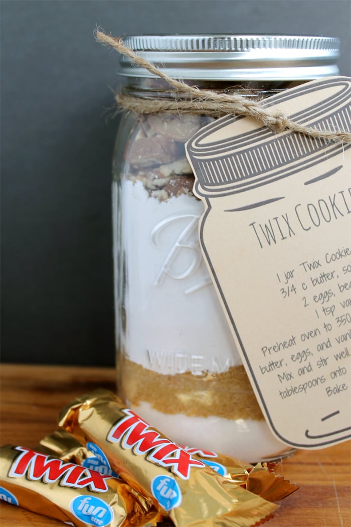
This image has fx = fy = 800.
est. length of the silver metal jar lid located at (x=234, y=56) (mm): 84
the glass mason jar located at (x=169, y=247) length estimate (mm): 171
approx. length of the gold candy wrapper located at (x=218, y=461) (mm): 110
